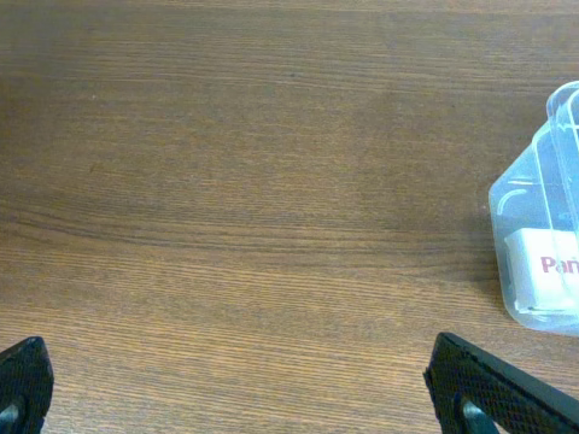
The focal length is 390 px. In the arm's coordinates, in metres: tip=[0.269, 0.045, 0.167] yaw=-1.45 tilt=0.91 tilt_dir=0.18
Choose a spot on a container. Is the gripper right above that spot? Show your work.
Container: pixel (547, 252)
Spot straight below the gripper: (260, 388)
Gap right in the picture ≈ 0.188 m
Gap up in the picture ≈ 0.081 m
Picture right, in the arm's axes = (cos(yaw), sin(yaw)) = (cos(-1.45), sin(-1.45)) = (0.121, -0.993)
Picture up, in the arm's axes = (-sin(yaw), cos(yaw)) = (0.993, 0.121)
Move = gap right * picture right + gap up * picture up = 0.188 * (0.121, -0.993) + 0.081 * (0.993, 0.121) = (0.103, -0.177) m
Target = tip + move = (0.269, 0.045) + (0.103, -0.177) = (0.372, -0.132) m
Length of the move = sqrt(0.103^2 + (-0.177)^2) = 0.205 m
Lined up (within 0.02 m)? 0.205 >= 0.02, so no
